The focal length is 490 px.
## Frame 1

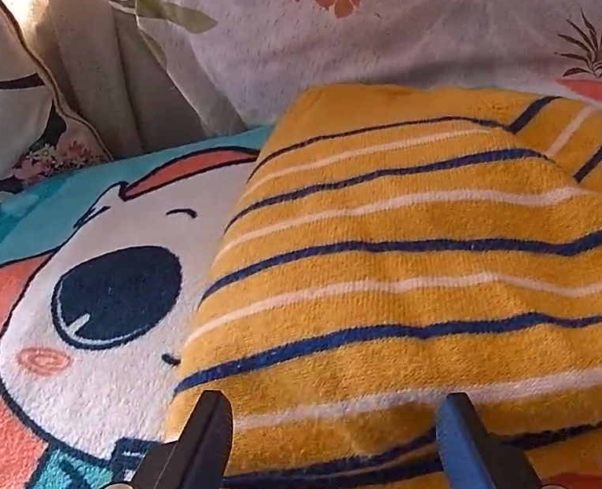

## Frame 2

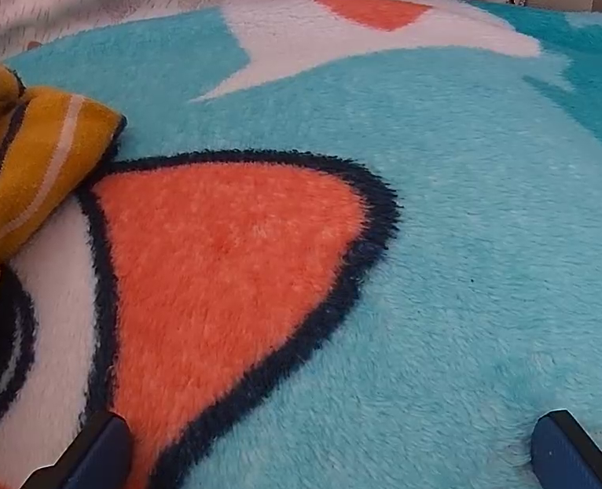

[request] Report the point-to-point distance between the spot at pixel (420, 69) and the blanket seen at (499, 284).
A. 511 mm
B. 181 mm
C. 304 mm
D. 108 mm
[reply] D.
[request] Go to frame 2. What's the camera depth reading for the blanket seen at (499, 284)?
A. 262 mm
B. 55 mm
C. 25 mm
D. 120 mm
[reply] D.
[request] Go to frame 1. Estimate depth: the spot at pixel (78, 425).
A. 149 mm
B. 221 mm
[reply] B.
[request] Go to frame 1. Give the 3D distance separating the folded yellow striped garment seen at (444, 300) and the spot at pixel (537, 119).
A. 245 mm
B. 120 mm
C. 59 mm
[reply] B.
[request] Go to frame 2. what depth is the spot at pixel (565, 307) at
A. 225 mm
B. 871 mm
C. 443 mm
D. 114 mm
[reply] D.
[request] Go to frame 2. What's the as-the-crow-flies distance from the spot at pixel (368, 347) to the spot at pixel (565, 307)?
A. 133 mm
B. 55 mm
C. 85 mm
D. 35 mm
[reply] B.
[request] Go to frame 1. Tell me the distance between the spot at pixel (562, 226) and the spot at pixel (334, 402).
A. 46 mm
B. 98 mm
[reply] B.
